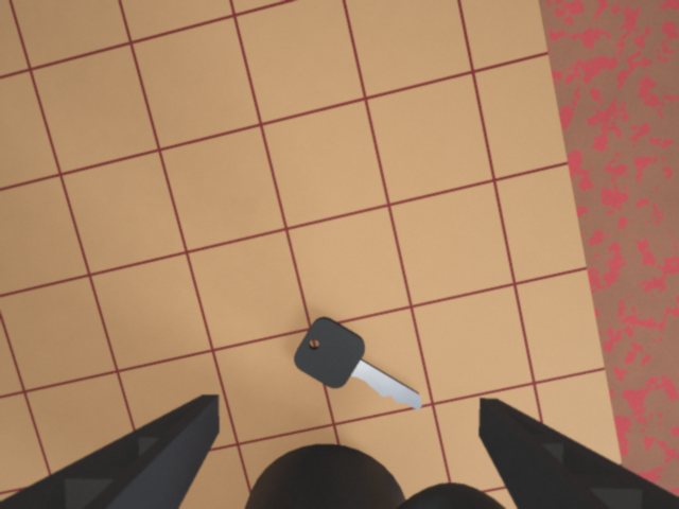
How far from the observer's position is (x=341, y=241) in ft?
0.47

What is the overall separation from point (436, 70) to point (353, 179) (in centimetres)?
5.1

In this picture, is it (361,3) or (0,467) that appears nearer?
(361,3)

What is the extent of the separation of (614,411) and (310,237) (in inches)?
5.55

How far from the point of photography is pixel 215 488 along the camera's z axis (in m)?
0.15

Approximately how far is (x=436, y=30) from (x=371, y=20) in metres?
0.02

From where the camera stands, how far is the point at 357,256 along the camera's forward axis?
144 millimetres

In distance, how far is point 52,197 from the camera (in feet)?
0.48

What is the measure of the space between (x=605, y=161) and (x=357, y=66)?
0.10m

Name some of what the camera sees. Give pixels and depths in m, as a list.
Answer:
- key [346,362]: 0.144 m

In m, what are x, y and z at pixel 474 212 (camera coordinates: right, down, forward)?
(0.052, -0.016, 0.141)

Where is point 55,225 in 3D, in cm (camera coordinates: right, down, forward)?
(-11.4, -1.2, 14.7)

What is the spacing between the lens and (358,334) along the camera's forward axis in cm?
14.7

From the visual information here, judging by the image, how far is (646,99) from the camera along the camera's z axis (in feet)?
0.45

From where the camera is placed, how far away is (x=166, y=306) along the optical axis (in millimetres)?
148

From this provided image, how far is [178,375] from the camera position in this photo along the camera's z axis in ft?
0.49
